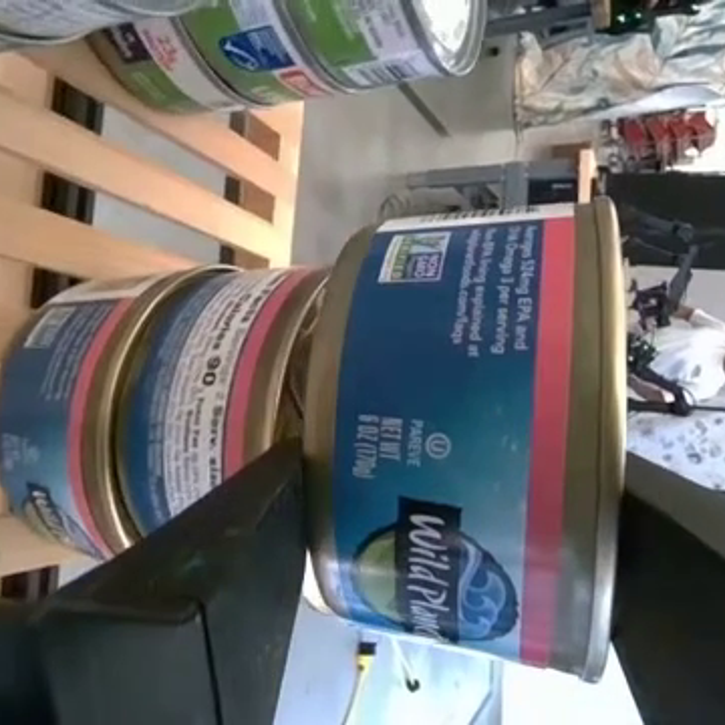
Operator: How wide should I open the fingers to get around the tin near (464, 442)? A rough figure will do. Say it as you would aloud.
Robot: four centimetres
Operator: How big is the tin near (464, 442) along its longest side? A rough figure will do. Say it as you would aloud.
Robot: seven centimetres
